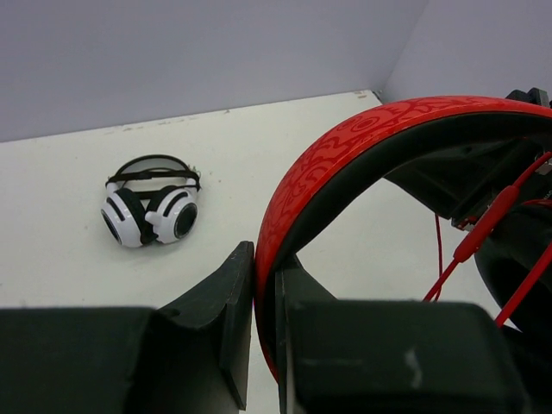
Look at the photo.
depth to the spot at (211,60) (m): 0.700
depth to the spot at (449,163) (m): 0.266
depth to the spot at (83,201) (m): 0.614
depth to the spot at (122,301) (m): 0.531
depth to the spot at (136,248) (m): 0.584
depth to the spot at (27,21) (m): 0.517
